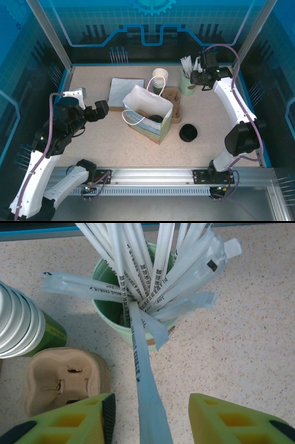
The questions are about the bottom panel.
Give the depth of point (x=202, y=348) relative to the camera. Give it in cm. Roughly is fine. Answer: 33 centimetres
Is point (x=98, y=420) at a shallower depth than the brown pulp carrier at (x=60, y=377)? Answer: yes
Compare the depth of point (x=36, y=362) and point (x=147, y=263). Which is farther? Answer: point (x=36, y=362)
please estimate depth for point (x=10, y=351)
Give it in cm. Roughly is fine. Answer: 21 centimetres
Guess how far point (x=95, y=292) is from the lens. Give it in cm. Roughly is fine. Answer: 19 centimetres
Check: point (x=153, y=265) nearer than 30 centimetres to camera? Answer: yes
